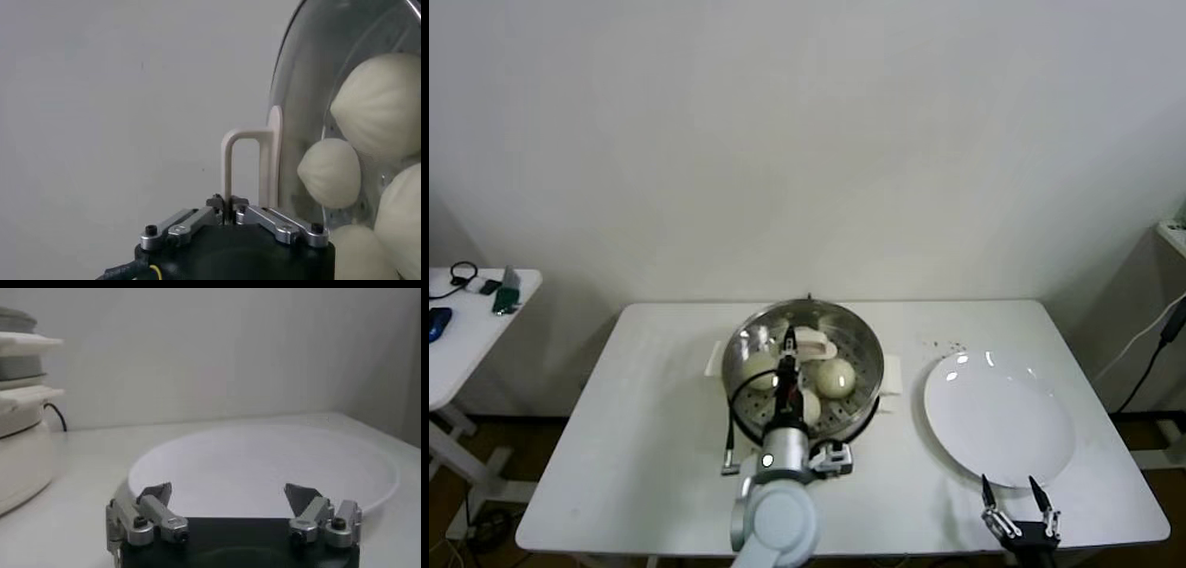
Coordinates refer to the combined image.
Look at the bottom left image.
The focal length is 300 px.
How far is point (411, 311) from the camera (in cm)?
69.8
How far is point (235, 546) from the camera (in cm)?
13.9
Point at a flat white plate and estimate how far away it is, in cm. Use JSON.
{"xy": [266, 464], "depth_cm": 42.6}
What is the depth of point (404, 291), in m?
0.687
